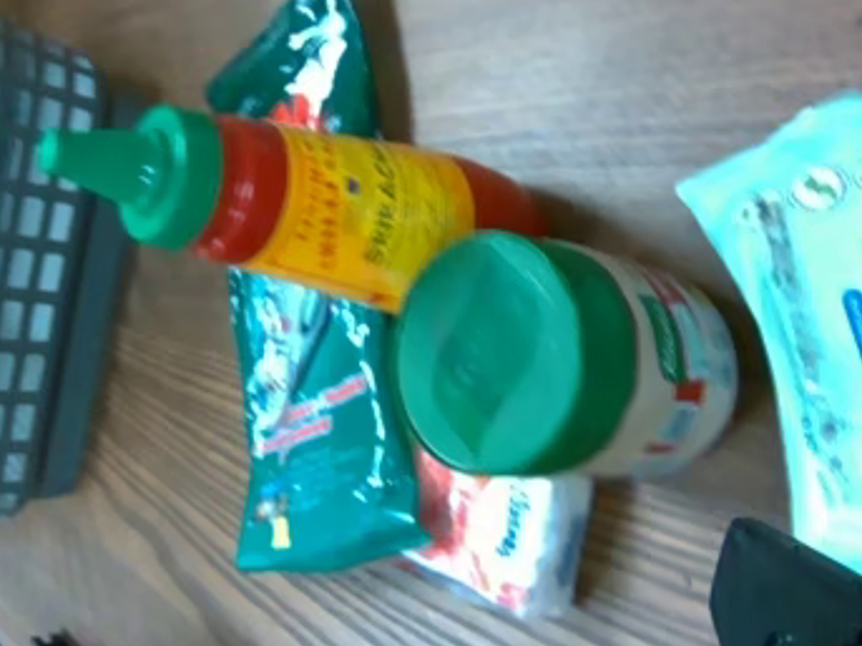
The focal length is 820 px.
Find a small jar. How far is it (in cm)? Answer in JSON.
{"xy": [566, 358], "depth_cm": 19.8}
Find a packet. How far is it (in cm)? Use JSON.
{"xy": [332, 493], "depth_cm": 32.7}
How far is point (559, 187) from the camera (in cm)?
30.7
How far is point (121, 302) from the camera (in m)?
0.594
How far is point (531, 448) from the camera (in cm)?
20.2
